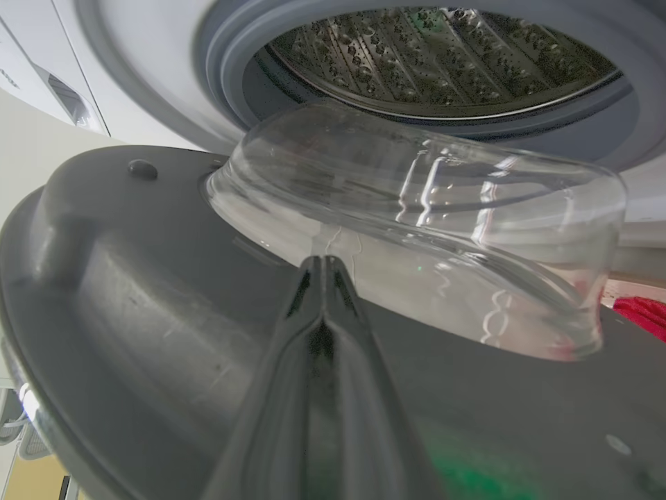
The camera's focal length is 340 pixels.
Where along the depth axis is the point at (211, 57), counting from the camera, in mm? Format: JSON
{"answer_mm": 218}
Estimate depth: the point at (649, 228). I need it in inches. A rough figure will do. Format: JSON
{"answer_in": 15}
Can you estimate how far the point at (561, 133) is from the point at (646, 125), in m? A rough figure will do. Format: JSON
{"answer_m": 0.06}
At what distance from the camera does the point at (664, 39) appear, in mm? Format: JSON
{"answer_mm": 151}
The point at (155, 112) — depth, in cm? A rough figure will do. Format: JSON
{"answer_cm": 31}
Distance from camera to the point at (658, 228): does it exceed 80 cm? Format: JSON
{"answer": false}
